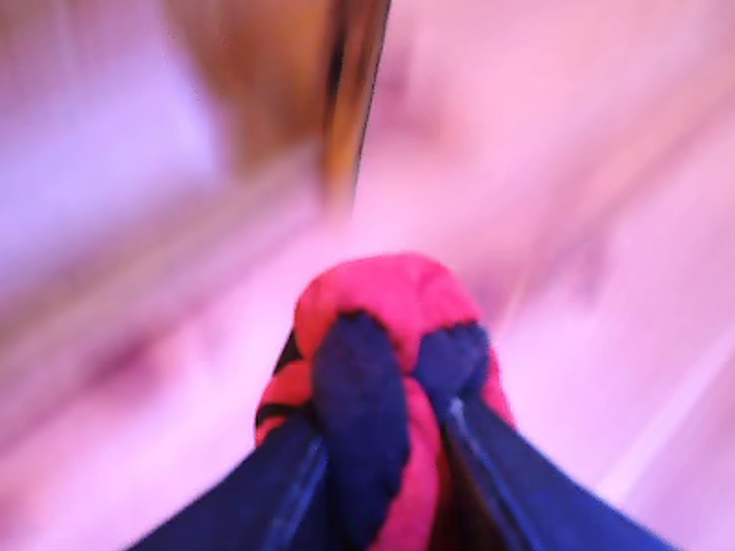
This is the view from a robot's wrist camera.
Tell me how far into the scene the spot near <393, 408> sits, measured from the camera.
Relative to the camera, the spot near <393, 408> sits at a depth of 10.3 cm.
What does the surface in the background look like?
Pale pinkish and badly blurred
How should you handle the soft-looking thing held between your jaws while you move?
Keep a steady, gentle grip so that it doesn't slip out.
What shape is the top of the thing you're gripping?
It's rounded, like a lumpy dome.
